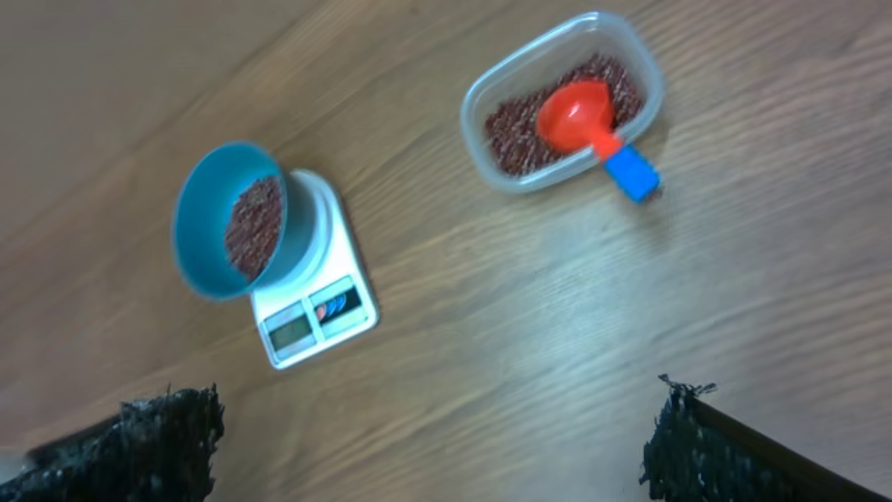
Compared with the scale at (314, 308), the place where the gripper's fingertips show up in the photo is lower.
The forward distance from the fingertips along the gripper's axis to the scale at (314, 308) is 37 cm.
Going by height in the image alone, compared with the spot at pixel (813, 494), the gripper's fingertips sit higher.
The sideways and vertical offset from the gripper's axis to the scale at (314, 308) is 15 cm to the left and 20 cm down.
